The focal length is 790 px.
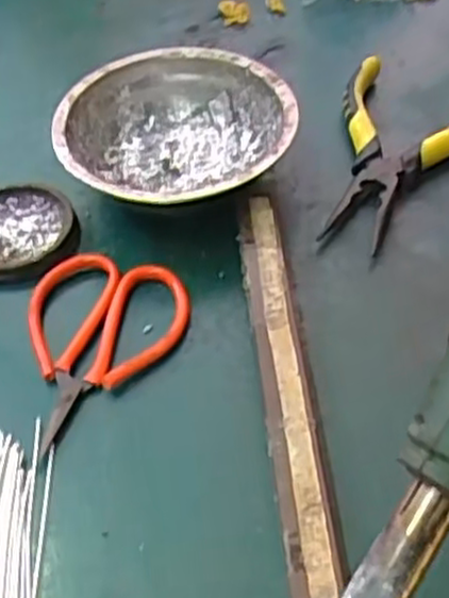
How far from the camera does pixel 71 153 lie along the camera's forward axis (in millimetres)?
418

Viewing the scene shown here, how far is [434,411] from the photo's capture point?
223 millimetres

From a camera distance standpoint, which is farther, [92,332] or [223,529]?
[92,332]

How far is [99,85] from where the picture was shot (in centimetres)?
45.2

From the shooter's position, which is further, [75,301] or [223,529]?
[75,301]

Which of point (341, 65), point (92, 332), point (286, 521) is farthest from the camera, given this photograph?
point (341, 65)

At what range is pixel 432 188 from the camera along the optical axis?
0.434 meters

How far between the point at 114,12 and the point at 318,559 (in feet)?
1.350

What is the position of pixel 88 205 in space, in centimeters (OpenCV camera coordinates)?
(-7.6, -5.2, 44.0)

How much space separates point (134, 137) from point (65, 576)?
25.9 centimetres

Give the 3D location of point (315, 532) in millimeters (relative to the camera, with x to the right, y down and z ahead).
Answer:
(35, 90, 299)

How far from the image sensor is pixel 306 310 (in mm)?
386

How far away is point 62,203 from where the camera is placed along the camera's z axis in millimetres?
437

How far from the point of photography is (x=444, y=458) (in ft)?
0.709

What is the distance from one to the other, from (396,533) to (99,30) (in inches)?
16.89

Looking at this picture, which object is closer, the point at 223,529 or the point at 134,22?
the point at 223,529

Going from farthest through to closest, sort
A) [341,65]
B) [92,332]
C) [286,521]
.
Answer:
[341,65] > [92,332] > [286,521]

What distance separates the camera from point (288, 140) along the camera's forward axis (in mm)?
410

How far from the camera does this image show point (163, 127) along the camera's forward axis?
473 millimetres

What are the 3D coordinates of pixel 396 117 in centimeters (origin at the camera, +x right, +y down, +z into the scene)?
(10.0, -10.6, 47.7)

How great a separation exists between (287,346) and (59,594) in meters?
0.145

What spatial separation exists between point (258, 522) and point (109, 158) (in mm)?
237

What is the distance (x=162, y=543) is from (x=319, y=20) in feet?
1.225
